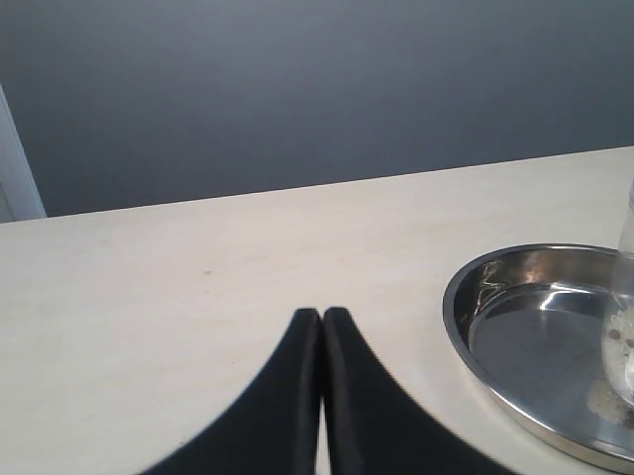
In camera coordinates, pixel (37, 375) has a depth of 39.8 cm.
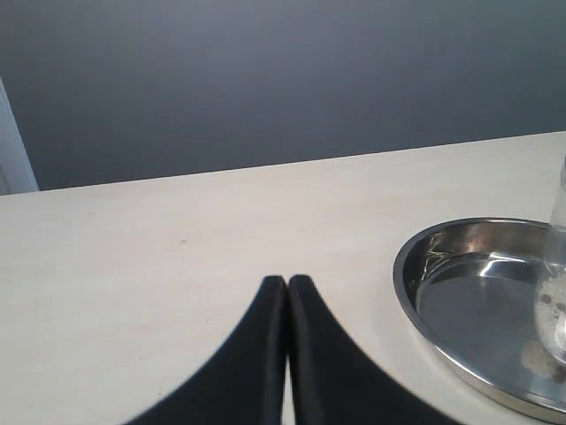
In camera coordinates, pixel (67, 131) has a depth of 94.5 cm.
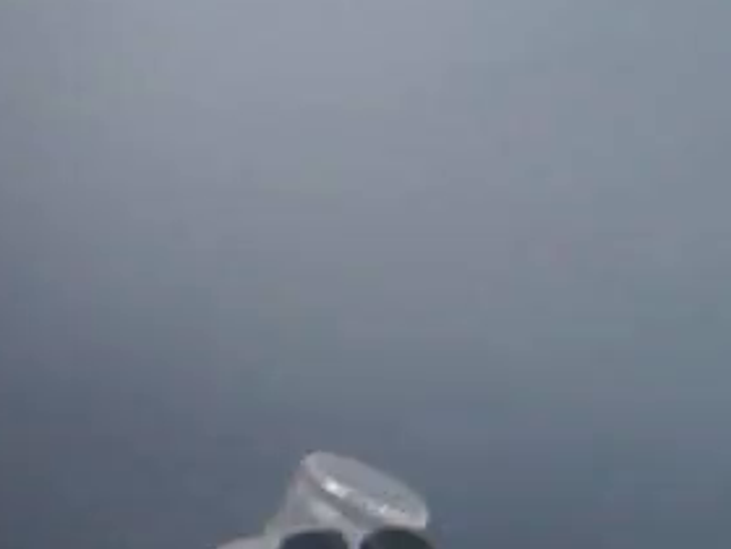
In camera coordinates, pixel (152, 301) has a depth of 100.4 cm.
